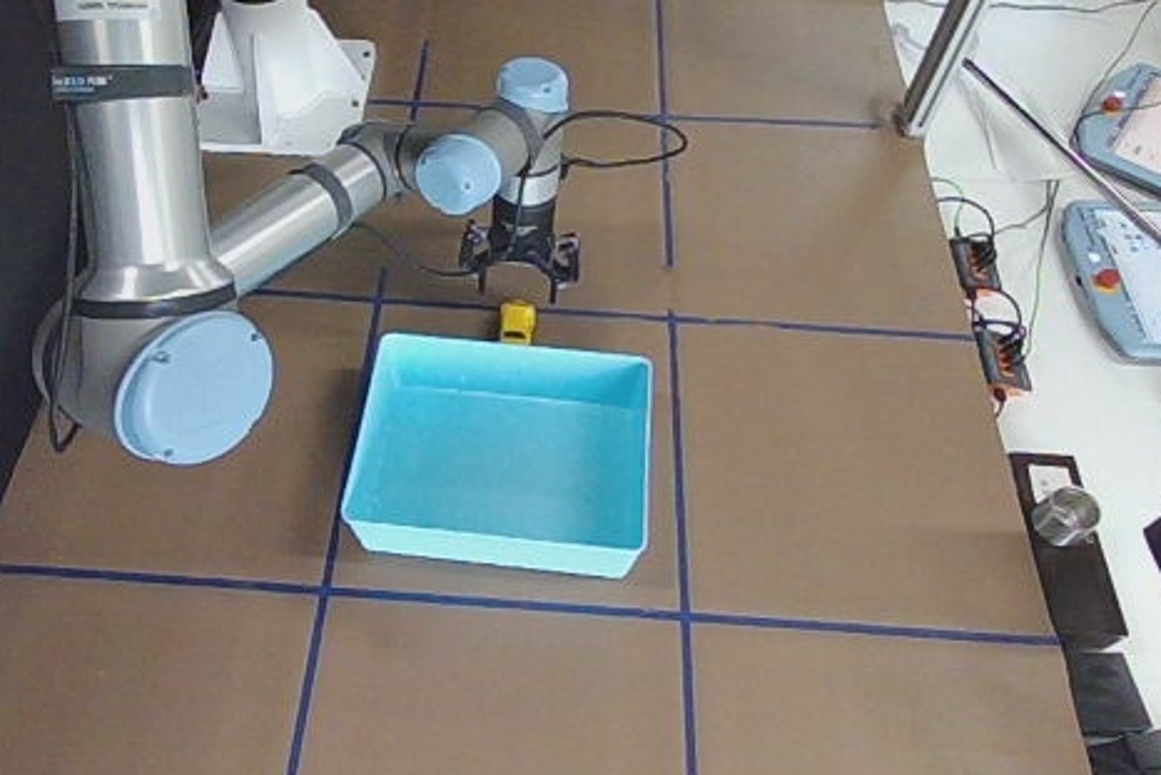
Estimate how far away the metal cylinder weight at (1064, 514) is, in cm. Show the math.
Actual size ≈ 7.8 cm
Endpoints: (1030, 514), (1097, 514)
Size in pixels = 1097 - 1030 = 67 px
Focal length ≈ 920 px
Distance = focal length · actual size / size in pixels = 920 · 7.8 / 67 = 107.1 cm
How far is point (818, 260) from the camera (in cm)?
129.9
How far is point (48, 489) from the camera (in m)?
1.092
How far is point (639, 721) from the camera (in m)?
0.946
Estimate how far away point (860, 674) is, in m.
0.974
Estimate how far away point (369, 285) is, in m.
1.269
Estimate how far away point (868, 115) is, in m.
1.463
